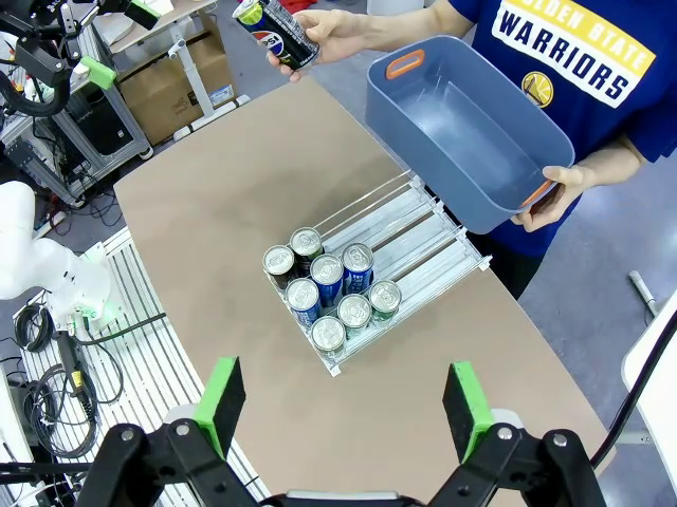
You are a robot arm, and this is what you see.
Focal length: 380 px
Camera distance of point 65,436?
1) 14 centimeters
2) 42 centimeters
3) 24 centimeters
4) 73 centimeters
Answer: 4)
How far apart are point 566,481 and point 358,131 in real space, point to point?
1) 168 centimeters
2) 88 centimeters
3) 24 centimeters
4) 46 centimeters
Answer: 2)
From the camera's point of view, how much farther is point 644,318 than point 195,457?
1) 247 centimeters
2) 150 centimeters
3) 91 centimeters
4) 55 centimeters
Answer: 2)
